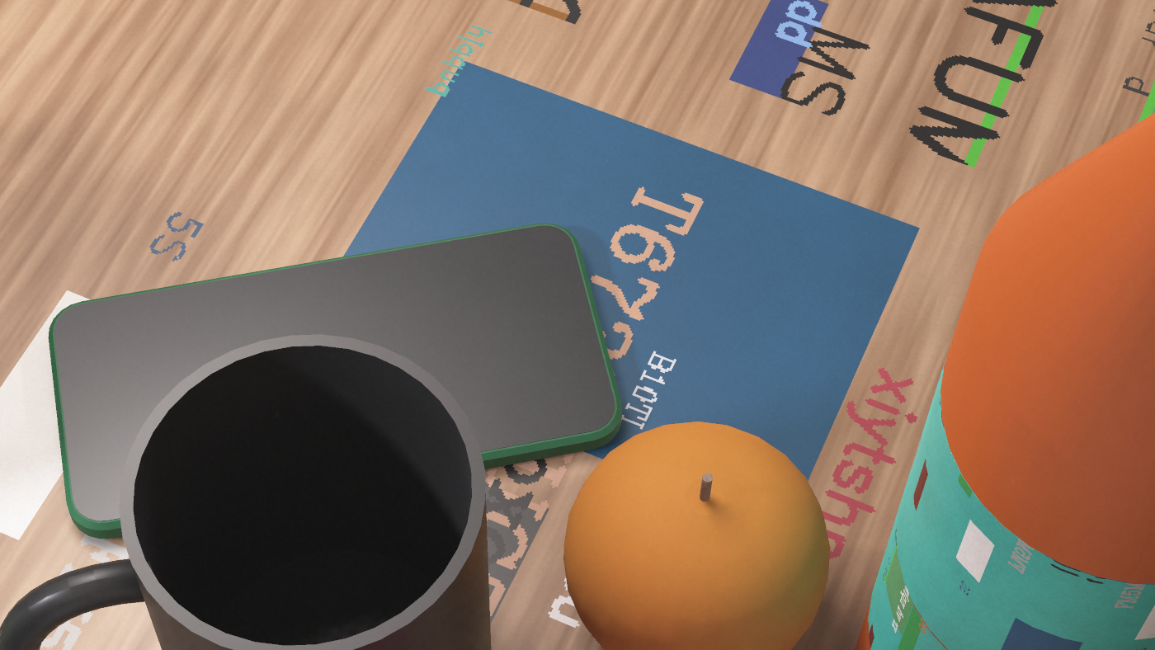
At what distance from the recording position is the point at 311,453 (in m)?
0.537

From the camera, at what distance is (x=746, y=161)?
0.659 metres

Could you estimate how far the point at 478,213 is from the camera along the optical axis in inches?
25.46

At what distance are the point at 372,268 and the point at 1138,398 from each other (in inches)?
11.47

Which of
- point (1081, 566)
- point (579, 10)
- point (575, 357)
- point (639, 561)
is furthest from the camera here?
point (579, 10)

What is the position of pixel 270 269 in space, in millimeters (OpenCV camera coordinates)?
(-88, -16, 627)

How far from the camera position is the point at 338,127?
66.2 centimetres

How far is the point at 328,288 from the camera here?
62.2 centimetres

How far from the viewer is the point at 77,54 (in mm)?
675

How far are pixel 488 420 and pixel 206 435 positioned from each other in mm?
112

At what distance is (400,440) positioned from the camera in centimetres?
52.2

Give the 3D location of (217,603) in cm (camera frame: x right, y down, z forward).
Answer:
(-9.3, 7.2, 56.7)

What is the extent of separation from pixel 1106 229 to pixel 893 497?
0.760ft

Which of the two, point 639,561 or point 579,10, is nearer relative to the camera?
point 639,561

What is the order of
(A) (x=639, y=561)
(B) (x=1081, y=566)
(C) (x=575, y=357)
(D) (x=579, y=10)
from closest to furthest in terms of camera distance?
(B) (x=1081, y=566), (A) (x=639, y=561), (C) (x=575, y=357), (D) (x=579, y=10)

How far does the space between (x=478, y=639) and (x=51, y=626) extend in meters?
0.098

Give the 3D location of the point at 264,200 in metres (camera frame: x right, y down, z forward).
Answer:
(-0.093, -0.037, 0.647)

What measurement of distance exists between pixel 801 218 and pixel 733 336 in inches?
1.84

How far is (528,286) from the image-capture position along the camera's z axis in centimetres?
62.3

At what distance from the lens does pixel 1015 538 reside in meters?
0.426

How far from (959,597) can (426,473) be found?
136 mm

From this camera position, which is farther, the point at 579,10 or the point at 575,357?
the point at 579,10

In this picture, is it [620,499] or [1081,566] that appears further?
[620,499]
